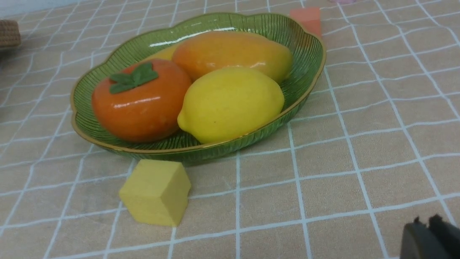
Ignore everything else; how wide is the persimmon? Something like 8.3 cm.
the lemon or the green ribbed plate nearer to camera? The lemon, I think.
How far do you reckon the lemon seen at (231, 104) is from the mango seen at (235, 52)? Around 7.9 cm.
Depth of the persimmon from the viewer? The persimmon sits about 30.9 cm away.
